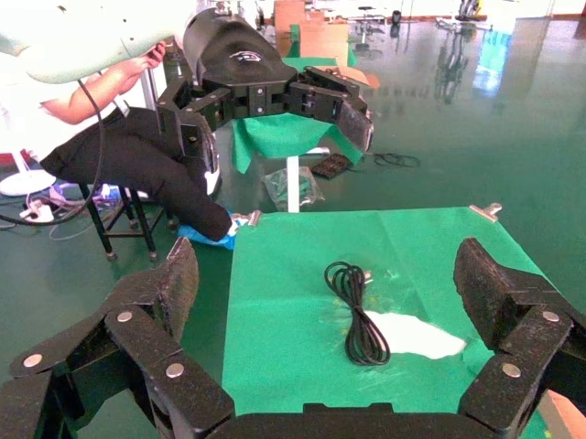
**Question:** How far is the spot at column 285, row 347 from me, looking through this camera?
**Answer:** ~0.632 m

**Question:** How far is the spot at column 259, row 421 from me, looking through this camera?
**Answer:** ~0.067 m

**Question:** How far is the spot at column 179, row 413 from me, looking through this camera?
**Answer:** ~0.071 m

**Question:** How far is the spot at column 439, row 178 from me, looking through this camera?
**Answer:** ~1.458 m

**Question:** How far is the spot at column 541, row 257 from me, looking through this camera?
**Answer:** ~1.083 m

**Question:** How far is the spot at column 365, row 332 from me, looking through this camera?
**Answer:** ~0.650 m

